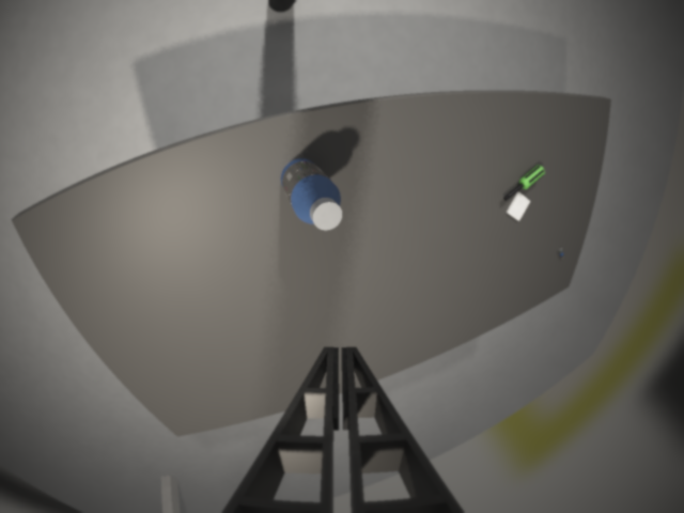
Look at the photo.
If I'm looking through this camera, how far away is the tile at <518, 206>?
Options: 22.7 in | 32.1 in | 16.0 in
22.7 in
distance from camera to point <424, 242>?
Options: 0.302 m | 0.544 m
0.544 m
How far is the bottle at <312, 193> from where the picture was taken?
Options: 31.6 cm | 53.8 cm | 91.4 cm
31.6 cm
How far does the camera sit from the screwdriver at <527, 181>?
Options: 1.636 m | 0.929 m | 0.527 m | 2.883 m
0.527 m
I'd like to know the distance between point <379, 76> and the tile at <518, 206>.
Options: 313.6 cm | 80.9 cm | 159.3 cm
80.9 cm
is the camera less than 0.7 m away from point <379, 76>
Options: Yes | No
No
